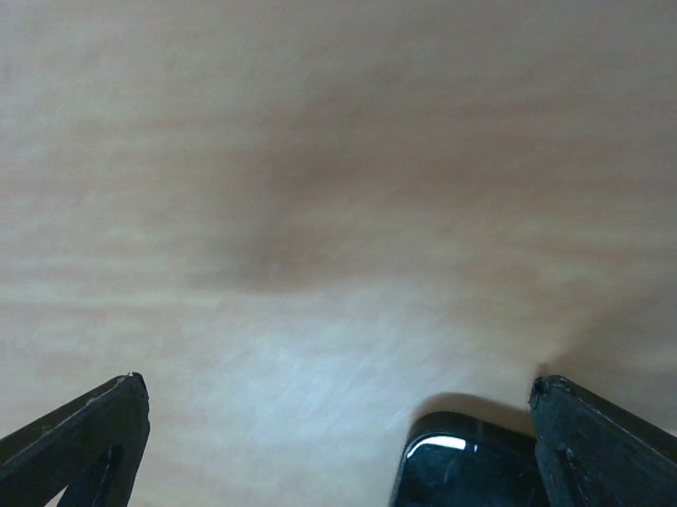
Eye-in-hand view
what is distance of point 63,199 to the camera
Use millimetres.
Looks like 125 mm.
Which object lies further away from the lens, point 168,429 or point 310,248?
My answer is point 168,429.
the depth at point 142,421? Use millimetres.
That's 93 mm.
